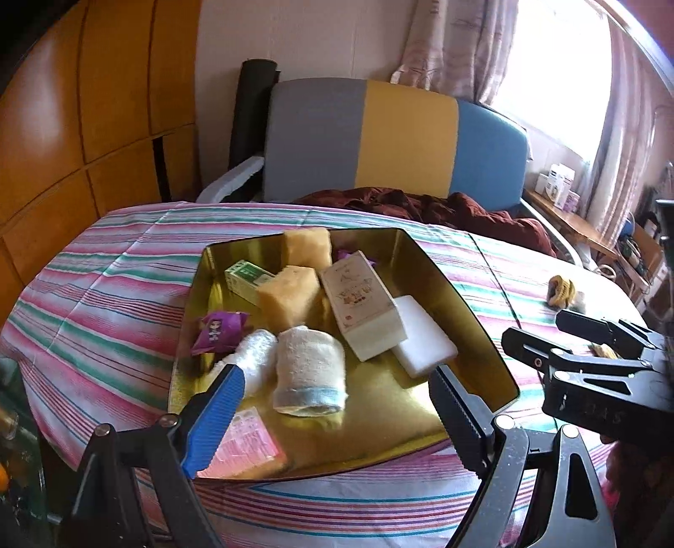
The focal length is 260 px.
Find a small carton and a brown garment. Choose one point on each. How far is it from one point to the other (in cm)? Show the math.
Small carton: pixel (363, 307), depth: about 22.5 cm
Brown garment: pixel (459, 212), depth: about 75.4 cm
Offset in the image plane: about 48.0 cm
Depth offset = 75.4 - 22.5 = 52.9 cm
Distance = sqrt(offset in the image plane^2 + depth offset^2) = sqrt(48.0^2 + 52.9^2) = 71.4 cm
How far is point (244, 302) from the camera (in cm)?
29.9
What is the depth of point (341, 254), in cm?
34.6
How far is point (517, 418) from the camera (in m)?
0.198
